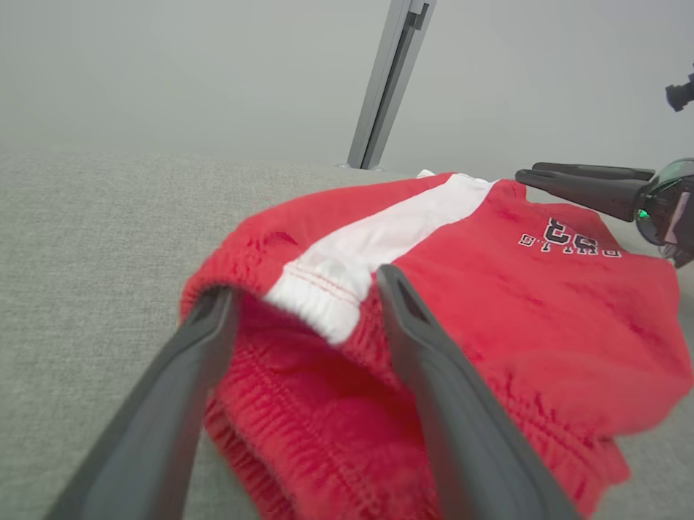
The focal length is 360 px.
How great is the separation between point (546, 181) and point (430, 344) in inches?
10.29

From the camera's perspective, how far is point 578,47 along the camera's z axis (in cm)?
61.2

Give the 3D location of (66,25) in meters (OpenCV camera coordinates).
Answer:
(-0.372, -0.314, 0.427)

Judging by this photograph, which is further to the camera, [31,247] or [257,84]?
[257,84]

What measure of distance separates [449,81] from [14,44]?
644 millimetres

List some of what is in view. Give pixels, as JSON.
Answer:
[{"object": "garment", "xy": [511, 313]}]

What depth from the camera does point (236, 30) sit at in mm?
481

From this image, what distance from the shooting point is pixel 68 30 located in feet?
1.416

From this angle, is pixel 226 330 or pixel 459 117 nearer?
pixel 226 330

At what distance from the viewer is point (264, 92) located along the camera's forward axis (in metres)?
0.547

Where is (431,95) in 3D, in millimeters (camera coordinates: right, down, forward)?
(143, -282, 615)

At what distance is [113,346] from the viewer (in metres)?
0.142

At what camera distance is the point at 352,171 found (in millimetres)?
354

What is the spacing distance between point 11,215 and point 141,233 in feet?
0.245

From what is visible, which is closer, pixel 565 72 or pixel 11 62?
pixel 11 62

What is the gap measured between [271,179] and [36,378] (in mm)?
212

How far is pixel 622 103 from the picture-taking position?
2.324 feet

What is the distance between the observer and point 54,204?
0.202 m
